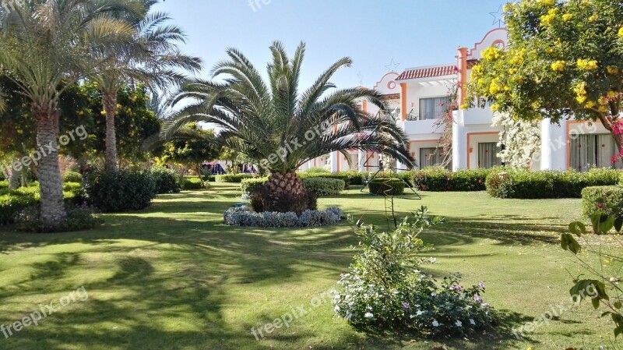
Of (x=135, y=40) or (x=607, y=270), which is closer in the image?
(x=607, y=270)

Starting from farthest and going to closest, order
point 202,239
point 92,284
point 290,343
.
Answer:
1. point 202,239
2. point 92,284
3. point 290,343

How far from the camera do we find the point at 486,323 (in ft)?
14.8

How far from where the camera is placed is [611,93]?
7477mm

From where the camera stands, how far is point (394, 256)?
4.84 meters

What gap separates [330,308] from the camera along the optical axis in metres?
5.19

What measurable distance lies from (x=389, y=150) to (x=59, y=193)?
29.1 ft

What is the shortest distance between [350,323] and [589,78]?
19.1ft

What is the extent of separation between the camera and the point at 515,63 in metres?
8.13

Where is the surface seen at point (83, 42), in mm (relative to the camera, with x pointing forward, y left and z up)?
(11148, 5571, 3238)

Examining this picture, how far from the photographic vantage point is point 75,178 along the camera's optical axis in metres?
29.0

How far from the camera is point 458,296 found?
4.60 metres

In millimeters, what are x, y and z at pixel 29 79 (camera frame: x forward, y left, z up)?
(11062, 6832, 2306)

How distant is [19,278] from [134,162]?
797 inches

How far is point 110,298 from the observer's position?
225 inches

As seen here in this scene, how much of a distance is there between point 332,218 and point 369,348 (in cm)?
868

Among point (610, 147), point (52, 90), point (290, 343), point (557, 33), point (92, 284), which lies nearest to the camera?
point (290, 343)

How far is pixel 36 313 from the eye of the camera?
5180 millimetres

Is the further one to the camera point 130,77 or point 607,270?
point 130,77

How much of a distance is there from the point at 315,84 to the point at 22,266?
8.59m

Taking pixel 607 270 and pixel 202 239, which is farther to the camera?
pixel 202 239

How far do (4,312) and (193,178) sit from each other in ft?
96.9

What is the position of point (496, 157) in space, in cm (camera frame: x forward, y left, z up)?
(2925, -1187, 110)
